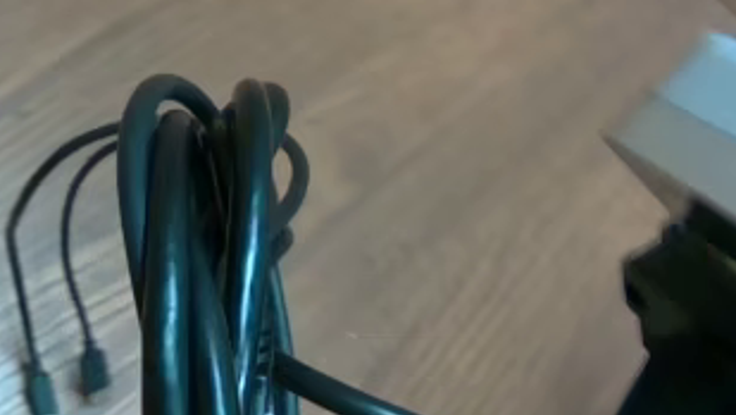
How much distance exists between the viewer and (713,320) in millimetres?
175

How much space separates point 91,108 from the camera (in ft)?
1.516

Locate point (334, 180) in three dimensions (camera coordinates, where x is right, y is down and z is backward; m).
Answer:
(-0.025, -0.019, -0.534)

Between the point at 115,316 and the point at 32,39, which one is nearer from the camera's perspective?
the point at 115,316

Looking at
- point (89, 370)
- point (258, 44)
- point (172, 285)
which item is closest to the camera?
point (172, 285)

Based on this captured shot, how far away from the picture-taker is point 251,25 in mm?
557

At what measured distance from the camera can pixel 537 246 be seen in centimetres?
60.1

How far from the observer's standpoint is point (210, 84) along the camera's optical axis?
1.693 ft

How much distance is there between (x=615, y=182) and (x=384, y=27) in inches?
8.93

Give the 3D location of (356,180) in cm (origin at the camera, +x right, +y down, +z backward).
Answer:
(-1.0, -1.9, -54.4)

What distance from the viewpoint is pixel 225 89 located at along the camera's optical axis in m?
0.520

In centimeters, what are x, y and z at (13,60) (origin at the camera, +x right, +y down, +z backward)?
(-22.0, -9.2, -44.9)

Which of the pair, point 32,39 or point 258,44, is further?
point 258,44

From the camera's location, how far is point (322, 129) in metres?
0.549

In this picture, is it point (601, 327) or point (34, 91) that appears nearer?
point (34, 91)

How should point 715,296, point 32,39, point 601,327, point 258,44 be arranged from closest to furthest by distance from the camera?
point 715,296
point 32,39
point 258,44
point 601,327

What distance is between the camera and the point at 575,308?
59.4 centimetres

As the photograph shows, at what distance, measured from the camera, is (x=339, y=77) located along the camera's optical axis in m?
0.578

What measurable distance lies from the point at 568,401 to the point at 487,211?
14.1 centimetres

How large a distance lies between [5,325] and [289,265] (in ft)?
0.581

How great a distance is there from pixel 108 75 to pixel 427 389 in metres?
0.284

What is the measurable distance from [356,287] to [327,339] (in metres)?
0.044

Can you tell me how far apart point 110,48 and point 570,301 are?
36.9 cm
